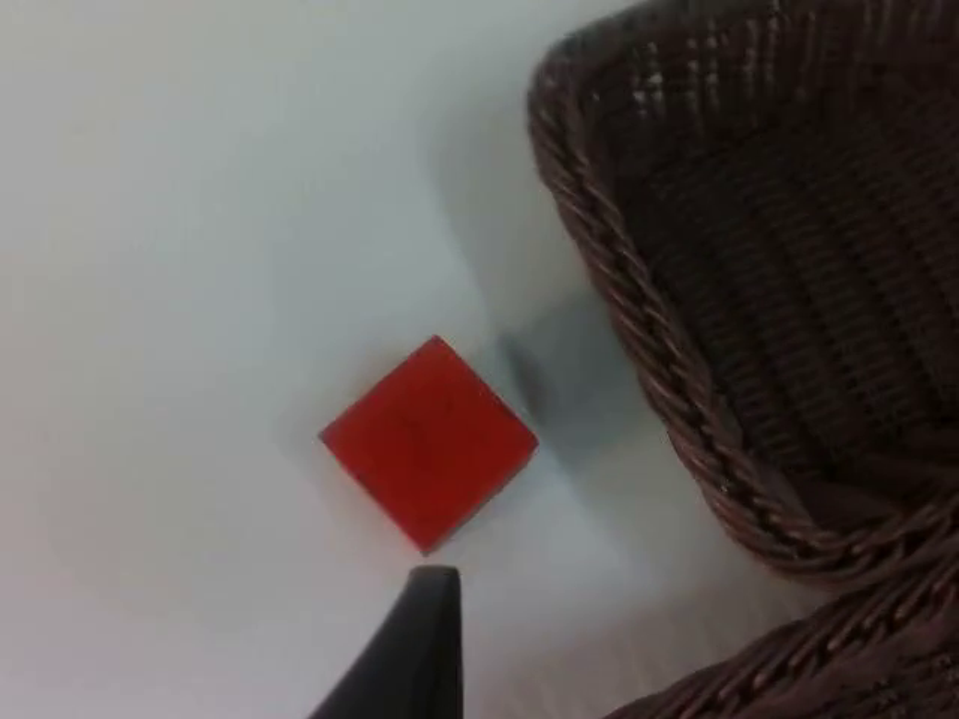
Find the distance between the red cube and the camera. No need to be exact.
28 centimeters

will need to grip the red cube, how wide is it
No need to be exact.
5 centimeters

